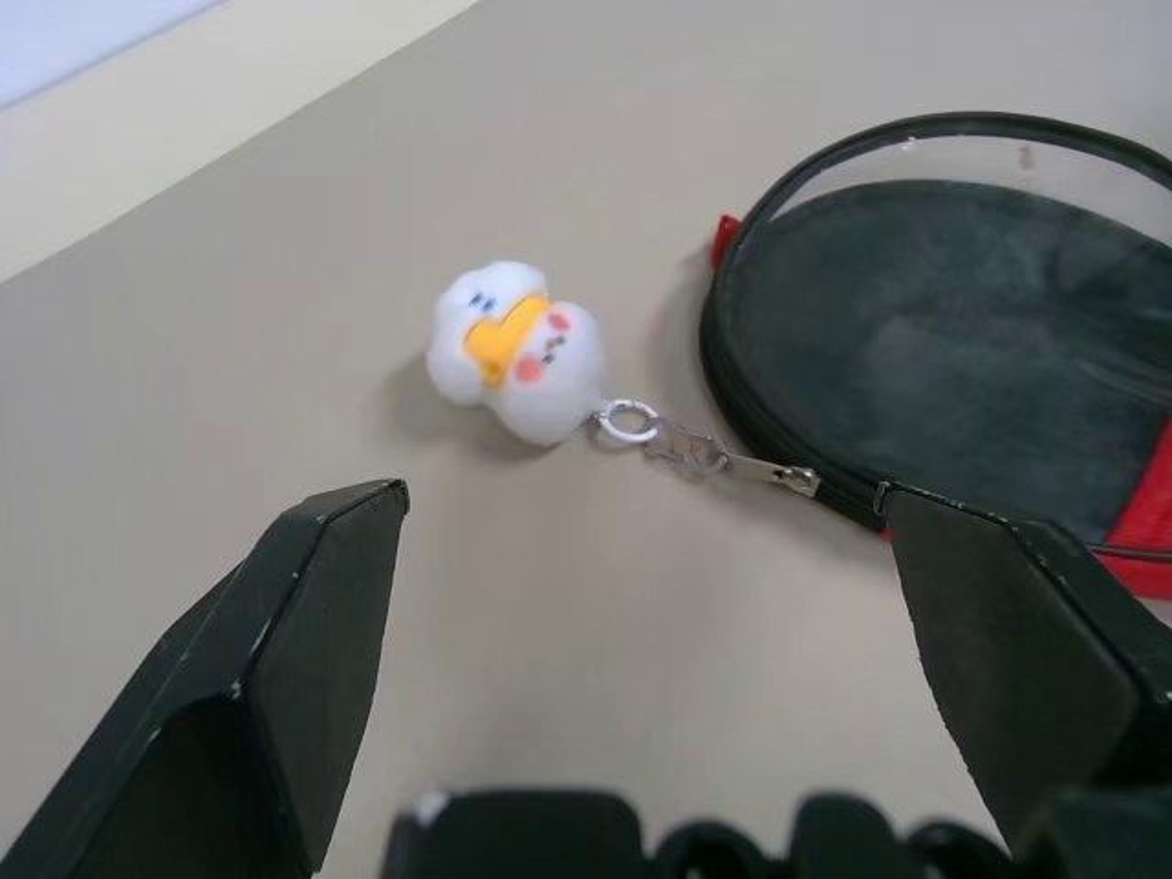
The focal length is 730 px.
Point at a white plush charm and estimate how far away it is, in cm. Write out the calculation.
Pixel: (515, 352)
Edges: (446, 291), (585, 418)
Size in the image = sqrt((585 - 446)^2 + (418 - 291)^2) = 188 px
True size: about 6.6 cm
Depth = focal length * true size / size in the image = 730 * 6.6 / 188 = 25.6 cm
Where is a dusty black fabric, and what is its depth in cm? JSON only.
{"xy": [954, 337], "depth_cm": 23.3}
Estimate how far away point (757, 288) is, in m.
0.255
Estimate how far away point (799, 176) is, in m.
0.267
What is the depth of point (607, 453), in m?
0.248
